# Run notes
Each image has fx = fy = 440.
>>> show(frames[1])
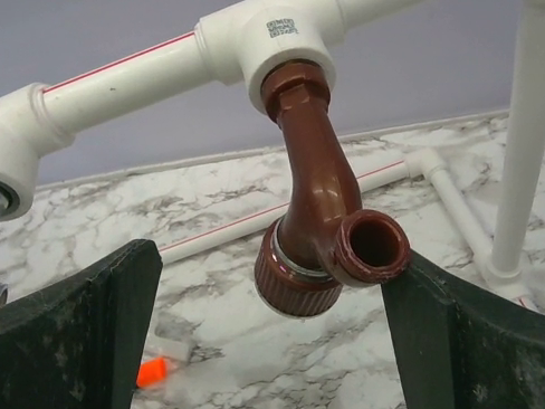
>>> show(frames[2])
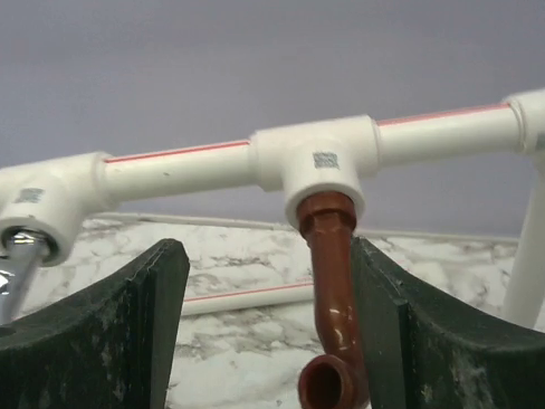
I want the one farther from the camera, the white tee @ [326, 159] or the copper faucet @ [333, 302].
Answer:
The farther one is the white tee.
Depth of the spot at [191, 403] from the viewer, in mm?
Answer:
About 535mm from the camera.
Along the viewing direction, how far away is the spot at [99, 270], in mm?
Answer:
The depth is 736mm.
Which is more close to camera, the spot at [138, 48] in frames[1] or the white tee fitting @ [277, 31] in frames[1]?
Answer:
The white tee fitting @ [277, 31] in frames[1], I think.
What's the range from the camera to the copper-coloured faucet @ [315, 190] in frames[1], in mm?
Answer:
It's about 138mm away.
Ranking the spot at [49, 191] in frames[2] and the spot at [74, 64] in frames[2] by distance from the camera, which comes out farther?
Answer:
The spot at [74, 64] in frames[2] is further.
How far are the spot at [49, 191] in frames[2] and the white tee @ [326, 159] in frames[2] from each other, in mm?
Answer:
Roughly 138mm.
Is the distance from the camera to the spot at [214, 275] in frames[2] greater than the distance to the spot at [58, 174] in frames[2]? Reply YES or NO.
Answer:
YES
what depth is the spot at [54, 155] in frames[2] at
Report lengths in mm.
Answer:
Roughly 796mm from the viewpoint.
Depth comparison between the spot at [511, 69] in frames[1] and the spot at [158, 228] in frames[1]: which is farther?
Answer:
It would be the spot at [158, 228] in frames[1].
